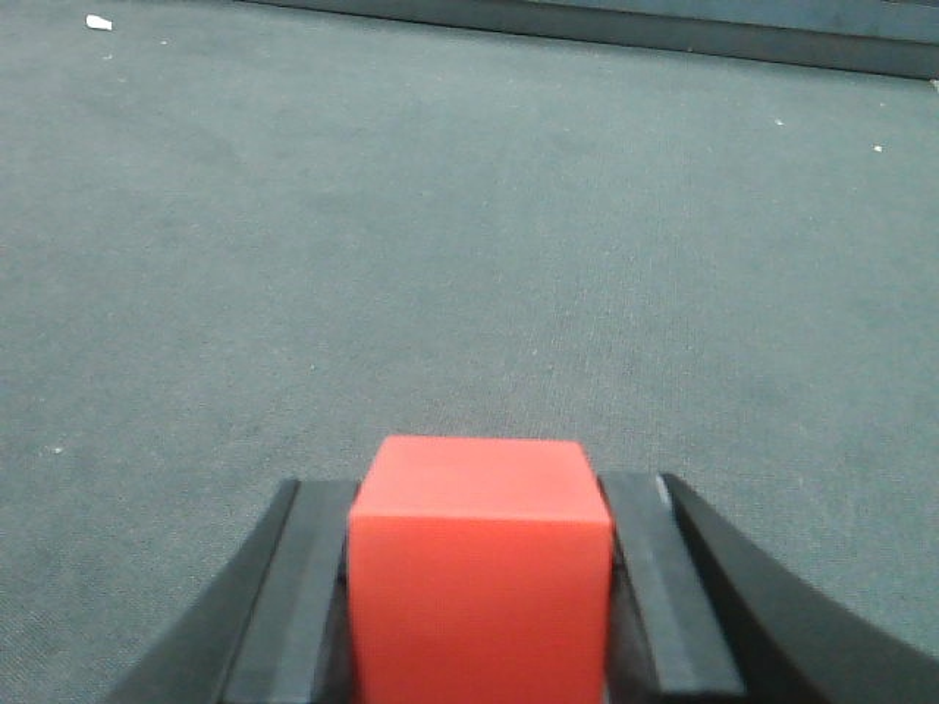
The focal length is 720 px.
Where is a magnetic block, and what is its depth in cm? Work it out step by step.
Position in the image: (480, 539)
Opposite edges: (349, 570), (609, 570)
Size in the image = 609 − 349 = 260 px
Actual size ≈ 3.3 cm
Depth = focal length × actual size / size in the image = 720 × 3.3 / 260 = 9.1 cm
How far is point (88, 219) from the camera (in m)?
0.570
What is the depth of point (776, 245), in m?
0.569
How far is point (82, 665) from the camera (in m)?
0.304
